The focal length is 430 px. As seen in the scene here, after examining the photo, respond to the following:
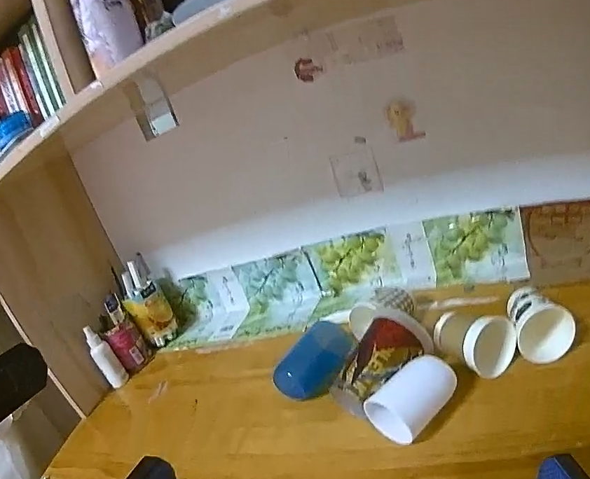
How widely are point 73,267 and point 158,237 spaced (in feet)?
0.61

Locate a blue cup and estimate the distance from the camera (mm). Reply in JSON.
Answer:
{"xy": [313, 361], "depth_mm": 527}

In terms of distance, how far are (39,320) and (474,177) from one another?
78.0cm

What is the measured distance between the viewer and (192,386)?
0.67 metres

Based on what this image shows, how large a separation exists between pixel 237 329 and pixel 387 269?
0.30 metres

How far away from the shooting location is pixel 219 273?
0.84 metres

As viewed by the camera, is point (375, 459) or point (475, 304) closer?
point (375, 459)

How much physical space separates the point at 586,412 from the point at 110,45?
2.064ft

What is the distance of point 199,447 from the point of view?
52.4cm

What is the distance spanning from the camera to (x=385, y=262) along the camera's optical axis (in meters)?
0.72

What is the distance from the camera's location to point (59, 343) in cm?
71.8

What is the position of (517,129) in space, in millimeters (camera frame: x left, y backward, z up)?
(-313, -560, 176)

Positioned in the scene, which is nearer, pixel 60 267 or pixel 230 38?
pixel 230 38

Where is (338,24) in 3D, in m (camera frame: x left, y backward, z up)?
(-0.052, -0.583, 0.323)

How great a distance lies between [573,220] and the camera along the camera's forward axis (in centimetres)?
57.8

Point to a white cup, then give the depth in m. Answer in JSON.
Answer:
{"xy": [410, 399], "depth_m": 0.403}

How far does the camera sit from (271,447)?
0.48 metres

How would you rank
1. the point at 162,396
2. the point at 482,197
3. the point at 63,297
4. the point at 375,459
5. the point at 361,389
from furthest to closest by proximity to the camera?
the point at 63,297 → the point at 162,396 → the point at 482,197 → the point at 361,389 → the point at 375,459

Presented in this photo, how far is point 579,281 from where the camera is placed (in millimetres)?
544
